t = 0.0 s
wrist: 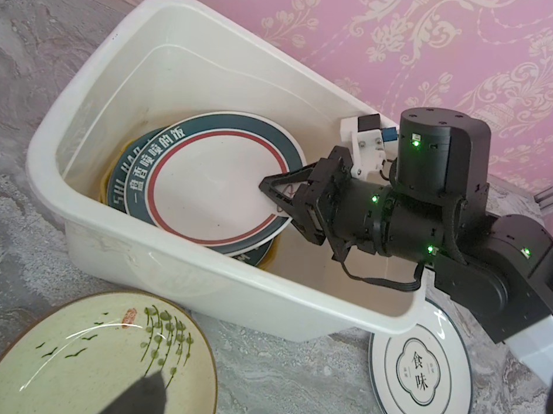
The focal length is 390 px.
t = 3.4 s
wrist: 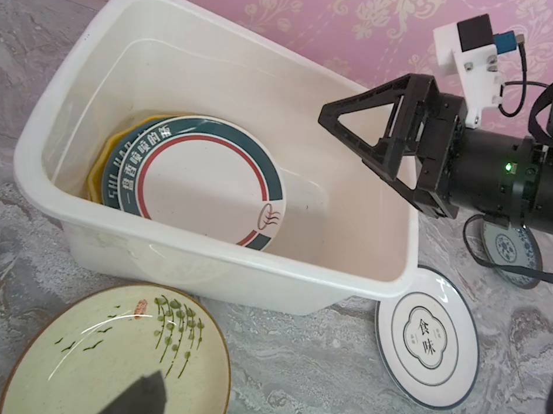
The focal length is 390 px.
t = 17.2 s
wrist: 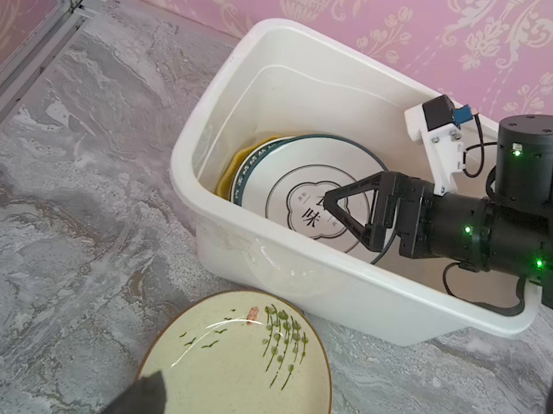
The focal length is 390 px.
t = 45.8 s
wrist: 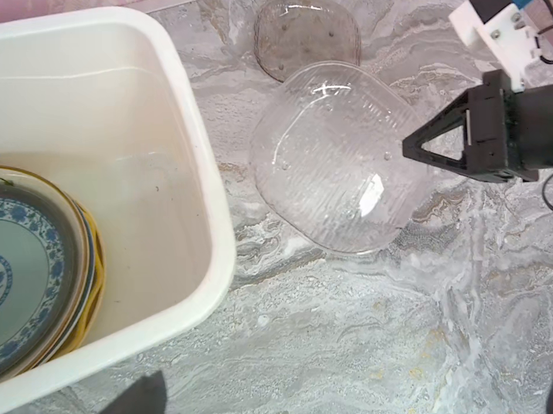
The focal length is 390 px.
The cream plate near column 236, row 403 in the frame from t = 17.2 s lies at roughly 0.410 meters from the camera.
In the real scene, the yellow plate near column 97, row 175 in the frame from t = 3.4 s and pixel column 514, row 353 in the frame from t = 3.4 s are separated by 0.633 meters, point to point.
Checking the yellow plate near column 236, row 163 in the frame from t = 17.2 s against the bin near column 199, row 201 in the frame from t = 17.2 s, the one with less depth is the bin.
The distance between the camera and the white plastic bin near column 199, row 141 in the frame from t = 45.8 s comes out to 0.284 meters.
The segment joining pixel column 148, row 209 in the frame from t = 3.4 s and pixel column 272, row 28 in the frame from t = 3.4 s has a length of 0.344 meters.
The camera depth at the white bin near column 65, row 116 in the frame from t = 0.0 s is 0.302 meters.
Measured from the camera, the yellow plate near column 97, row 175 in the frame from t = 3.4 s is 0.448 meters away.
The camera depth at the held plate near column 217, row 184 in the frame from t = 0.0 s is 0.467 meters.
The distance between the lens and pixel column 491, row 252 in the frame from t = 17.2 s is 0.304 meters.
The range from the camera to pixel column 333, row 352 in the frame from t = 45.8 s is 0.414 meters.
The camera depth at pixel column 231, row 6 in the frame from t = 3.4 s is 0.604 meters.
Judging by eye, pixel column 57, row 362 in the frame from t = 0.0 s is 0.401 meters from the camera.
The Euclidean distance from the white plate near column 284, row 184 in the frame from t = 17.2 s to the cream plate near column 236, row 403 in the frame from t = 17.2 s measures 0.218 meters.
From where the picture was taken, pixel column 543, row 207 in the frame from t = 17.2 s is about 0.263 meters away.
